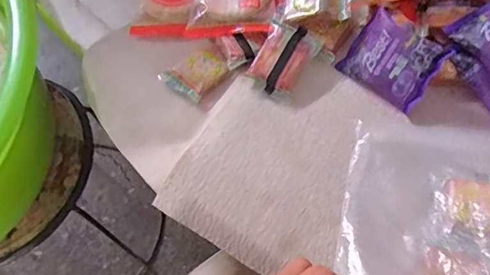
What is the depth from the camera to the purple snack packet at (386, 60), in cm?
39.2
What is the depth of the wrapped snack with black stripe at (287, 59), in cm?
41.2
